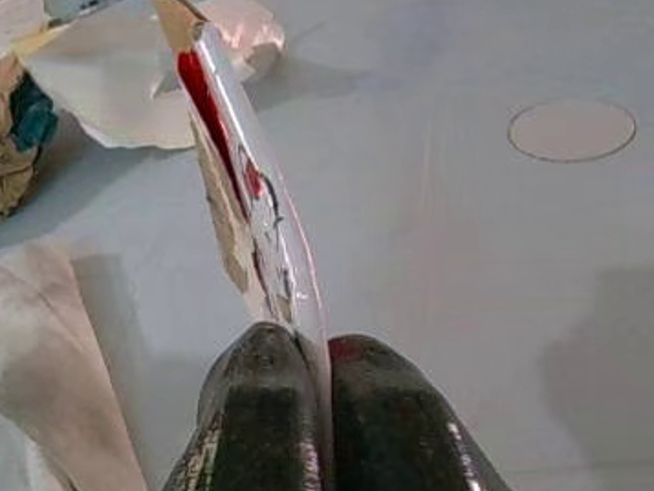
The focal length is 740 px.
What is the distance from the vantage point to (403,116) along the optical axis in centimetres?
35.7

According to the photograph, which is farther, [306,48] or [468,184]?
[306,48]

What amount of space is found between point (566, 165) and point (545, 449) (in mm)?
138

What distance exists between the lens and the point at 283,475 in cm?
6.3

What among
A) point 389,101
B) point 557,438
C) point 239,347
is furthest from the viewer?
point 389,101

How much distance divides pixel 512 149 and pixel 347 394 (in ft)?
0.852

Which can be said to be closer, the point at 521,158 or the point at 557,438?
the point at 557,438

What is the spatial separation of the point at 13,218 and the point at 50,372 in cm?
13.8

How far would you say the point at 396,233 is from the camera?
288 mm

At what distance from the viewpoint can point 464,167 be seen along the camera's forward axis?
1.034 ft

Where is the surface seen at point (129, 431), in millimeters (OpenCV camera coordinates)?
(-63, 59, 227)

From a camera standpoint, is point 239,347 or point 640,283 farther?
point 640,283

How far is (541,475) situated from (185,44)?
0.146 meters

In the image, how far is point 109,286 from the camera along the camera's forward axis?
0.955 feet

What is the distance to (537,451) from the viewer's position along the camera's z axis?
0.201m

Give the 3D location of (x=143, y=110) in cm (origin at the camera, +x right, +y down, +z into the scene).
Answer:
(-8.9, -6.5, 36.0)

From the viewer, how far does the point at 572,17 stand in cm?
40.5

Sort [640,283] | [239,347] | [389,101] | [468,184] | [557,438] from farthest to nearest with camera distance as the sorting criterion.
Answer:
1. [389,101]
2. [468,184]
3. [640,283]
4. [557,438]
5. [239,347]

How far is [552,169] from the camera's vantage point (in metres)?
0.305

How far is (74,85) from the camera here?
0.345 metres

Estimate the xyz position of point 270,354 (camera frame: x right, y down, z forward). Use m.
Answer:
(-0.006, 0.012, 0.082)

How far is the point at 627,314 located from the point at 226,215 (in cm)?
15.8

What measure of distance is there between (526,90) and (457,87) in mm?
32
